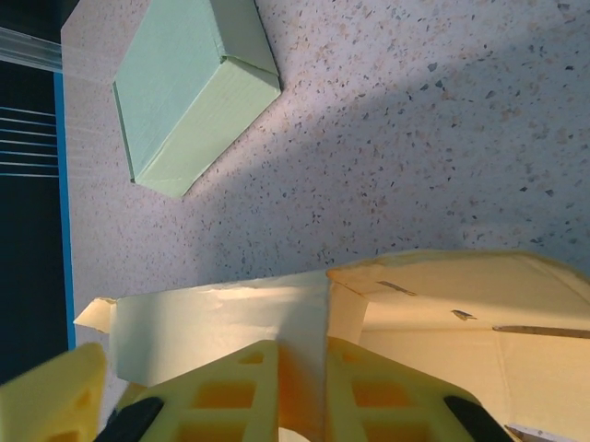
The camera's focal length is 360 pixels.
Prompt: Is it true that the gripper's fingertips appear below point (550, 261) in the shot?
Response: Yes.

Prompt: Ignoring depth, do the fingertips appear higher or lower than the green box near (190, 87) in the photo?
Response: In the photo, the fingertips appear lower than the green box near (190, 87).

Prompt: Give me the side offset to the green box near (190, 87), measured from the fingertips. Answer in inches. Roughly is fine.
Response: 3 inches left.

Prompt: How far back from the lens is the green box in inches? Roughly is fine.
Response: 9 inches.

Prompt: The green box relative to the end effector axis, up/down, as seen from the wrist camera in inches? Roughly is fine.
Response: Nudge it 2 inches up.

